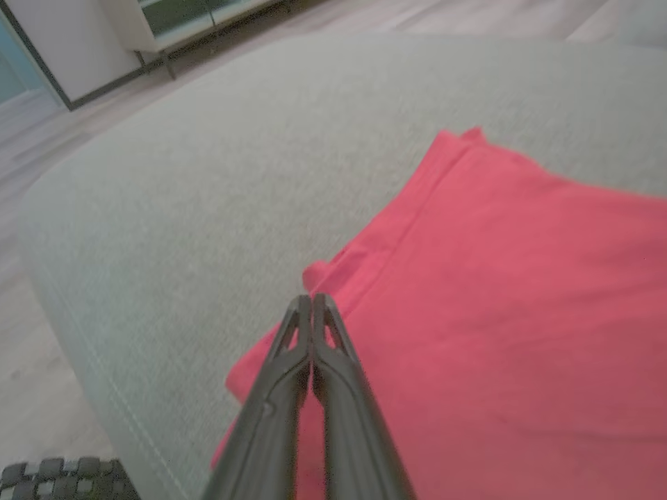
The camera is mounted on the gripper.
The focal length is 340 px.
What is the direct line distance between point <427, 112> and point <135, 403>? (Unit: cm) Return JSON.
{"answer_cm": 25.0}

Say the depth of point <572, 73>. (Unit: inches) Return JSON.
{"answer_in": 9.6}

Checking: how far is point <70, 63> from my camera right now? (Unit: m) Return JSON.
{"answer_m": 1.797}

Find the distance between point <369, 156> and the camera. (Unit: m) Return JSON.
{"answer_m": 0.224}

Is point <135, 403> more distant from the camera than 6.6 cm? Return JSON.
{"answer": true}

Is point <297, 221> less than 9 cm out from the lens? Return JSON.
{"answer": false}

